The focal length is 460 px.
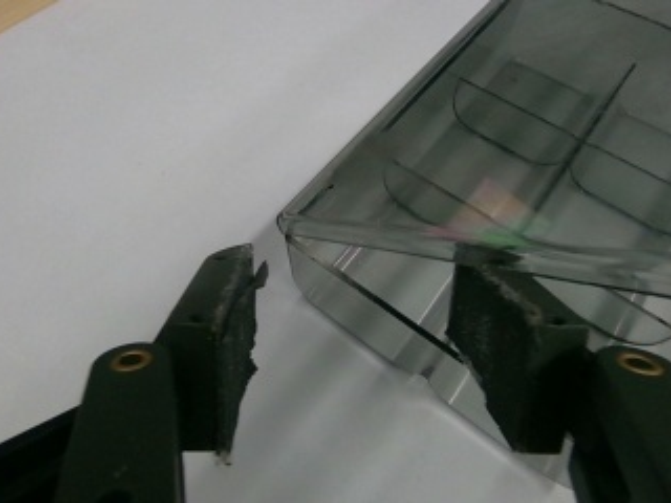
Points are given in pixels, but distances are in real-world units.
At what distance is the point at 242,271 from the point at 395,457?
10.4 cm

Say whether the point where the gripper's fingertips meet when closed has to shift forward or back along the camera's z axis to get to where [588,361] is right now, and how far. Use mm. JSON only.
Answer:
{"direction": "back", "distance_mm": 42}

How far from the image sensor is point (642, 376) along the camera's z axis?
0.066m

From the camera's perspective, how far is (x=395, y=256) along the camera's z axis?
0.639 feet

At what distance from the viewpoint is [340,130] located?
229mm

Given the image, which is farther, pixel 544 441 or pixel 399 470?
pixel 399 470

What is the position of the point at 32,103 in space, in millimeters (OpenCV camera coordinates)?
(-161, -79, 233)

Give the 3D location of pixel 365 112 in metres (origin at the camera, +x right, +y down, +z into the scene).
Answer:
(0.015, -0.072, 0.236)

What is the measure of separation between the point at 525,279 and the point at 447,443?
0.098m

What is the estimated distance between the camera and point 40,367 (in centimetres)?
17.0

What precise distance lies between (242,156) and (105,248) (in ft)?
0.249

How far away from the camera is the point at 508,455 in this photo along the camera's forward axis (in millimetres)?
161

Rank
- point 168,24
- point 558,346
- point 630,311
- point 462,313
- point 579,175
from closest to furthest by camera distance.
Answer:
point 558,346 → point 462,313 → point 630,311 → point 579,175 → point 168,24

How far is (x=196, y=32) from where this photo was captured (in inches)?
10.36

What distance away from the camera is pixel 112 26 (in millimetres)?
264

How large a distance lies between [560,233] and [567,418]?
0.145 m

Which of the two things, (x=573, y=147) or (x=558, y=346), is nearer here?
(x=558, y=346)

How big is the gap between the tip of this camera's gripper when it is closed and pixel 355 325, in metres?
0.066

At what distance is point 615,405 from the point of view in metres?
0.063

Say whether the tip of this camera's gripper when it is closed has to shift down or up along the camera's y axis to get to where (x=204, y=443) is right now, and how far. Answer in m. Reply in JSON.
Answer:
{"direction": "down", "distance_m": 0.025}

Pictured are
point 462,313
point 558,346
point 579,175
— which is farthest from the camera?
point 579,175

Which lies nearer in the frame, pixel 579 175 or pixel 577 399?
pixel 577 399

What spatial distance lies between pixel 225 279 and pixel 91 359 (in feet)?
0.387

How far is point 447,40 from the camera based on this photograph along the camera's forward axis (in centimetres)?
26.4

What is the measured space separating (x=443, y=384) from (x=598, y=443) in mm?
105

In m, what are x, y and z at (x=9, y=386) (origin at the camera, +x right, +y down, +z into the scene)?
(-0.124, 0.051, 0.166)

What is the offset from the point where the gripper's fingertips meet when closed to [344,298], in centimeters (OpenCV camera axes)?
(-0.1, 0.9, 4.5)
